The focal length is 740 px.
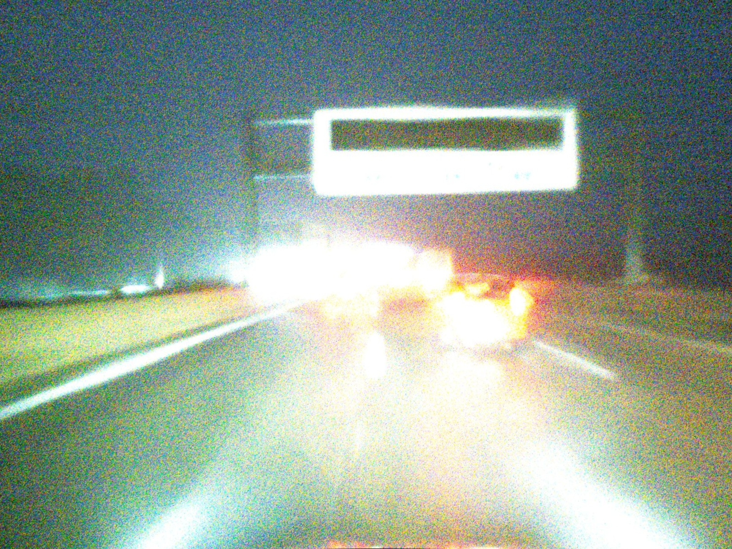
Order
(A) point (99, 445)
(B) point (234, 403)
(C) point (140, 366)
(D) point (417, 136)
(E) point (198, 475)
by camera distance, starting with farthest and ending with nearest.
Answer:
(D) point (417, 136), (C) point (140, 366), (B) point (234, 403), (A) point (99, 445), (E) point (198, 475)

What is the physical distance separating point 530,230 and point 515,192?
1.95 metres

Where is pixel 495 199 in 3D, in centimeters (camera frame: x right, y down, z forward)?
(642, -352, 3643)

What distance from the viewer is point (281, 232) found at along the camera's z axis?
36.6m

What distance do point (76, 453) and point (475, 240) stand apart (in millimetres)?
31524

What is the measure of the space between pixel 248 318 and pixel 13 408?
1441 cm

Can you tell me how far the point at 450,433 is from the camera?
23.9 ft

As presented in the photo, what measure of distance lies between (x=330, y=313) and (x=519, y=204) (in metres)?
10.7

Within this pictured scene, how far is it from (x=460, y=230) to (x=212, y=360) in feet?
83.4

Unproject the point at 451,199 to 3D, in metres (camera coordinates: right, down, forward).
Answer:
(4.24, -3.53, 36.46)

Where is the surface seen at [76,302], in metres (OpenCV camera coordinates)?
(-5.35, 0.49, 13.72)

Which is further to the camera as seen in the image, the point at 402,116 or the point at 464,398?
the point at 402,116

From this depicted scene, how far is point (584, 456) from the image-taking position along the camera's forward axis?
6273mm

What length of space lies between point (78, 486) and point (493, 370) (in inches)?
320

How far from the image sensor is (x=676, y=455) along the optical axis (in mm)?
6346

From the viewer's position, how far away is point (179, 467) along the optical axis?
19.1ft

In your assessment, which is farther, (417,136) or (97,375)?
(417,136)

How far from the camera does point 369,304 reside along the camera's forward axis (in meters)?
34.9

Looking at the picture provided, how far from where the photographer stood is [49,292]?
499 inches

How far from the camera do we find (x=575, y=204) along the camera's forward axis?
36307mm

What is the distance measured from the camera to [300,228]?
120 feet

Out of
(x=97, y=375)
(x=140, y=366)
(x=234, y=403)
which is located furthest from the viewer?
(x=140, y=366)

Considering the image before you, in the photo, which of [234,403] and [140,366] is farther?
[140,366]
